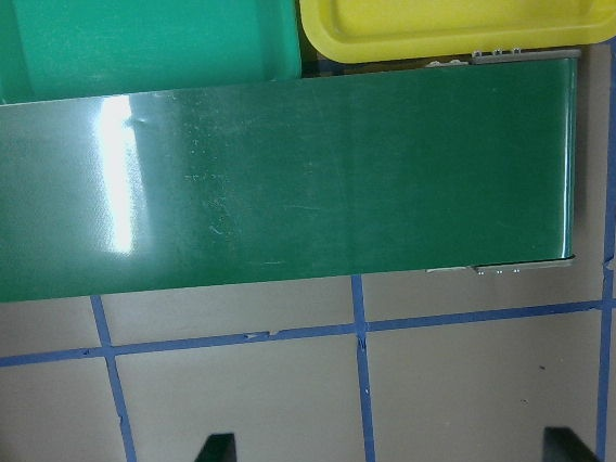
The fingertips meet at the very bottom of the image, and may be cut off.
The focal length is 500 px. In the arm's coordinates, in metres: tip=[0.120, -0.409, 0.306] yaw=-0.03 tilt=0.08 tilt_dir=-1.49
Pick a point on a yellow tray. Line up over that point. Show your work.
Yellow tray: at (353, 31)
Going straight down, the gripper lands at: (361, 274)
Offset right in the image ≈ -0.002 m
Offset up in the image ≈ 0.194 m
Image right, in the arm's axes = (cos(yaw), sin(yaw)) = (cos(-0.03), sin(-0.03)) = (1.000, -0.030)
Image up, in the arm's axes = (-sin(yaw), cos(yaw)) = (0.030, 1.000)
Move = offset right × image right + offset up × image up = -0.002 × (1.000, -0.030) + 0.194 × (0.030, 1.000) = (0.004, 0.194) m
New position = tip + move = (0.120, -0.409) + (0.004, 0.194) = (0.124, -0.215) m
Distance to move = √(0.004² + 0.194²) = 0.194 m
Lined up before the move (within 0.02 m)? 0.194 ≥ 0.02, so no
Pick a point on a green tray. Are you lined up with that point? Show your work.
Green tray: at (423, 168)
Going straight down, the gripper lands at: (361, 274)
Offset right in the image ≈ 0.048 m
Offset up in the image ≈ 0.082 m
Image right, in the arm's axes = (cos(yaw), sin(yaw)) = (cos(-0.03), sin(-0.03)) = (1.000, -0.030)
Image up, in the arm's axes = (-sin(yaw), cos(yaw)) = (0.030, 1.000)
Move = offset right × image right + offset up × image up = 0.048 × (1.000, -0.030) + 0.082 × (0.030, 1.000) = (0.050, 0.081) m
New position = tip + move = (0.120, -0.409) + (0.050, 0.081) = (0.170, -0.328) m
Distance to move = √(0.050² + 0.081²) = 0.095 m
Lined up (within 0.02 m)? 0.095 ≥ 0.02, so no
